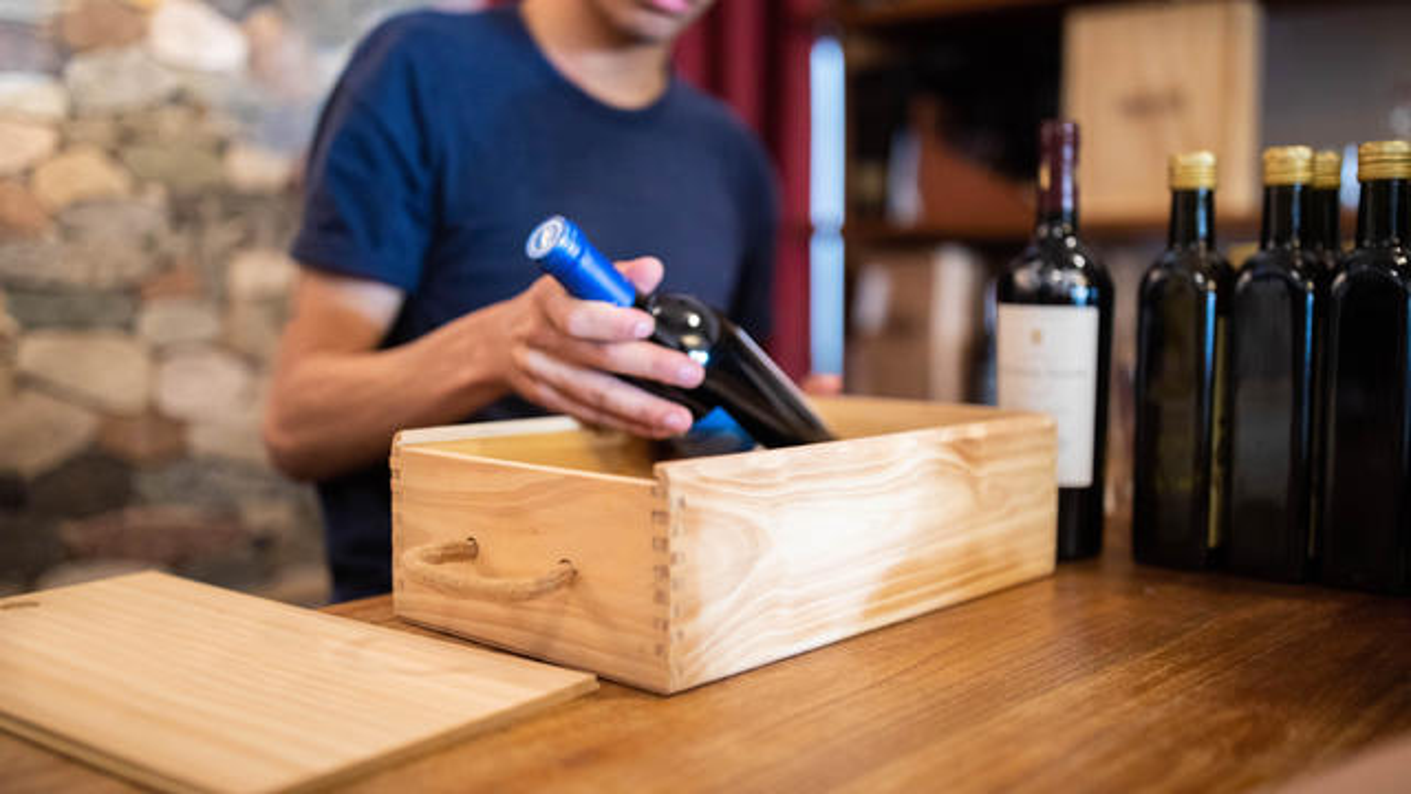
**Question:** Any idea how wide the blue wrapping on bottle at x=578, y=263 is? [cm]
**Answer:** 2.8 cm

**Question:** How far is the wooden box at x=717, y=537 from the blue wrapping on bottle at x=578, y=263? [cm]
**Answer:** 18.2 cm

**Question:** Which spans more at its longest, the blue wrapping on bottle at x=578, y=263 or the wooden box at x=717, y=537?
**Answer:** The wooden box

